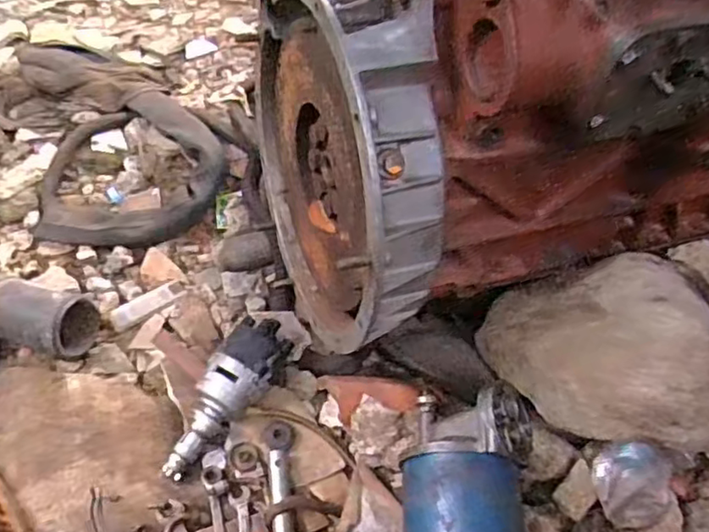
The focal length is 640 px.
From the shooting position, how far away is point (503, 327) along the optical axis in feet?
2.108

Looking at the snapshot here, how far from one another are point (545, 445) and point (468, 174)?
324mm

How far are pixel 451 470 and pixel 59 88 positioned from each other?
2.791 ft

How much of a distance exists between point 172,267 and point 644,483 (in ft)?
2.009

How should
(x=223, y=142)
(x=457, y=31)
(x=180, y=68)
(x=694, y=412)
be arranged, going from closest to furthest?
(x=457, y=31)
(x=694, y=412)
(x=223, y=142)
(x=180, y=68)

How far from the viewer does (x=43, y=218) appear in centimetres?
88.9

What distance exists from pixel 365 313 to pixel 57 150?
67.7 centimetres

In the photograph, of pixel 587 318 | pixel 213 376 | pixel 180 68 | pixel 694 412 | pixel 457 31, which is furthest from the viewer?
pixel 180 68

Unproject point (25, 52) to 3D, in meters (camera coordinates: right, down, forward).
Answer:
(-0.581, -0.377, 1.096)

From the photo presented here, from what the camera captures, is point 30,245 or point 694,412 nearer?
point 694,412

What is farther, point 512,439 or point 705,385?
point 512,439

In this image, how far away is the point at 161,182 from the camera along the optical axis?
36.87 inches

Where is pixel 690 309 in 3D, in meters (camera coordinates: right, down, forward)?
(0.288, 0.037, 0.563)

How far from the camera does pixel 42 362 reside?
74.2 cm

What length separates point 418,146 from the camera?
0.485 m

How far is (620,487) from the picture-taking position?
0.660 meters

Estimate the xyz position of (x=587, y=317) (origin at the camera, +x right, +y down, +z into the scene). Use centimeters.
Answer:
(21.3, 4.7, 59.6)

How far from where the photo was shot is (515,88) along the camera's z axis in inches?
17.60

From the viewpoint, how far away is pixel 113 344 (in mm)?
772

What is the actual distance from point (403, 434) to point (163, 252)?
41.3cm

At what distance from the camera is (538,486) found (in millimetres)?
675

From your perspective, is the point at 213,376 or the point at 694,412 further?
the point at 213,376

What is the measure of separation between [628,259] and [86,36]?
1.037 meters
